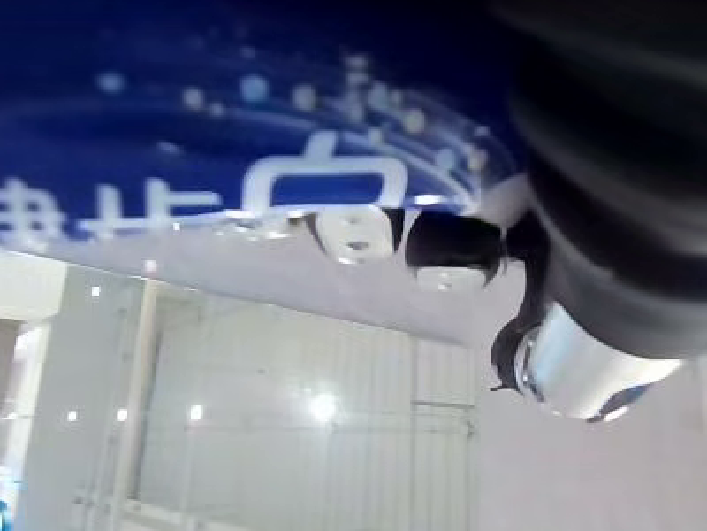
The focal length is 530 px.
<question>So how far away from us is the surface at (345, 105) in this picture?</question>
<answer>Around 6.0cm.</answer>
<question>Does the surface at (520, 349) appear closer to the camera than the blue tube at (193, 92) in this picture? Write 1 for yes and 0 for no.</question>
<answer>0</answer>
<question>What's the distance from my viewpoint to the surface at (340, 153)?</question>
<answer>6.3cm or so.</answer>
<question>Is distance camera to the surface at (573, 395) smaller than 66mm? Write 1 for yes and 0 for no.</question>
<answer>0</answer>
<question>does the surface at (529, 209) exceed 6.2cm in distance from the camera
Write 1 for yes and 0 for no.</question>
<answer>1</answer>
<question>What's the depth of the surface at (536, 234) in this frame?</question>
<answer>About 10.4cm.</answer>
